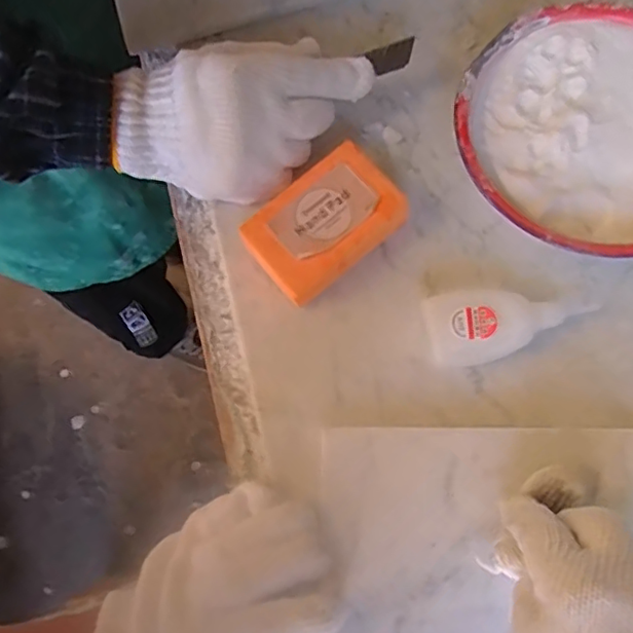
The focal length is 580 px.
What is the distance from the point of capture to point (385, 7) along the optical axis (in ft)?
1.450

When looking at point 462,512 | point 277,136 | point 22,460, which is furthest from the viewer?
point 22,460

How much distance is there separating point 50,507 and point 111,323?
47.0cm

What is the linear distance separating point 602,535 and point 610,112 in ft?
0.825

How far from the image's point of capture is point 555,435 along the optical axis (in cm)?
33.4

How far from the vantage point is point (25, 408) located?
1.185 metres

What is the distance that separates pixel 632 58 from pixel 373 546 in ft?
1.112

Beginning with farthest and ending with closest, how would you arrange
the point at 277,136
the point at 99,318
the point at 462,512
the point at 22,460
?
1. the point at 22,460
2. the point at 99,318
3. the point at 277,136
4. the point at 462,512

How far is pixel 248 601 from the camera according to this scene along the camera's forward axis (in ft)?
1.014

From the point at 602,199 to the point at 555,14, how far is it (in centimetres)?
12.8

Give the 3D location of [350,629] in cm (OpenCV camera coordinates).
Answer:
(1.8, 16.6, 30.7)

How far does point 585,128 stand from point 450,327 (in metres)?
0.151

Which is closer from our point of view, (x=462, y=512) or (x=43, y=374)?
(x=462, y=512)

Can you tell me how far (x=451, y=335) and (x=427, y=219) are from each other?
87 mm

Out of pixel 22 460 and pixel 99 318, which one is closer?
pixel 99 318

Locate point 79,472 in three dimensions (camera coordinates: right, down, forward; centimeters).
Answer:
(-47.9, 31.5, 116.6)

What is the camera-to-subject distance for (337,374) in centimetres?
35.6

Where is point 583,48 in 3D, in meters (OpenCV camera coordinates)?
(0.172, -0.172, 0.371)

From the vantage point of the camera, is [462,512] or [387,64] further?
[387,64]

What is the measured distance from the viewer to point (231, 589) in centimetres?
31.2

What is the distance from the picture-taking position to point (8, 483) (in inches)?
45.20

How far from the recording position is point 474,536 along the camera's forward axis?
314mm

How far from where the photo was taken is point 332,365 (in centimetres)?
35.8
